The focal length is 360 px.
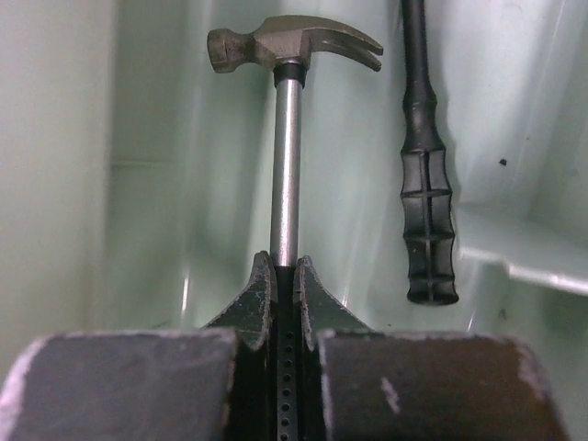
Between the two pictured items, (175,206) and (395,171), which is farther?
(175,206)

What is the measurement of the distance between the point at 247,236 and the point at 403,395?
0.199m

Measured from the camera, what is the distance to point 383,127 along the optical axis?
184 mm

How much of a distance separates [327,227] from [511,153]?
0.316 feet

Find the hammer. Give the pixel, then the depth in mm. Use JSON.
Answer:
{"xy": [288, 164], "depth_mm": 125}

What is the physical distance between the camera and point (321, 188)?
0.663ft

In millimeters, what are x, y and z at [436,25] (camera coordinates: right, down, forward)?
(68, -93, 168)

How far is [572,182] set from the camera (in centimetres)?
15.6

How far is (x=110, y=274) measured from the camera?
0.199 meters

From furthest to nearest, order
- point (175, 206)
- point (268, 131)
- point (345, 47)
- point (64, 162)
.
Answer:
point (175, 206) > point (268, 131) > point (64, 162) > point (345, 47)

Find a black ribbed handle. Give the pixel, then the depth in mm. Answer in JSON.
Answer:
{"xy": [424, 203], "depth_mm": 164}

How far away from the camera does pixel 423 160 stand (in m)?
0.162

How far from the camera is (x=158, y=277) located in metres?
0.236

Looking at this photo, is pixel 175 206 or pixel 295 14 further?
pixel 175 206

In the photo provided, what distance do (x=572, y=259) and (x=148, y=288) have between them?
21.8cm

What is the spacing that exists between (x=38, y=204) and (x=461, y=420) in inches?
6.92

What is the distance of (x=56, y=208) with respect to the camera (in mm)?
161

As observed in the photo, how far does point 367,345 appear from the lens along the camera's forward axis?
0.034m

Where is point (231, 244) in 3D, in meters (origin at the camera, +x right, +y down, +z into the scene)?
(-0.039, 0.015, 0.231)
